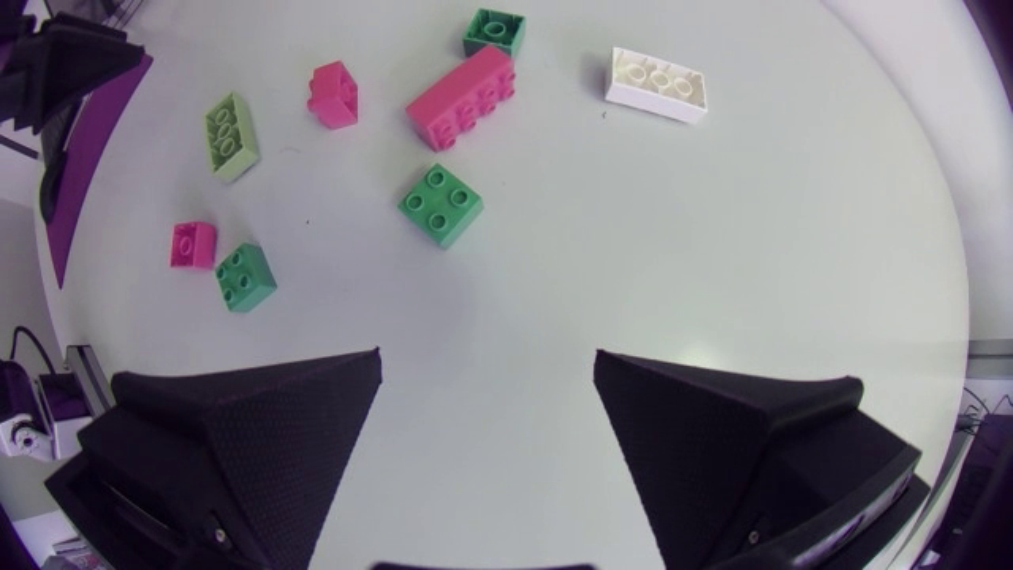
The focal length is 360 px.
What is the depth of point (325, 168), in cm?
20.3
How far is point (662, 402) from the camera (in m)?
0.073
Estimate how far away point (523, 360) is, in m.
0.185
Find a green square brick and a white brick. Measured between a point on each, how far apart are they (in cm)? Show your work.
Green square brick: pixel (440, 206), depth ≈ 17.7 cm
White brick: pixel (656, 83), depth ≈ 18.3 cm
Offset in the image plane ≈ 14.9 cm
Depth offset = 18.3 − 17.7 = 0.6 cm
Distance = √(offset in the image plane² + depth offset²) = √(14.9² + 0.6²) = 14.9 cm
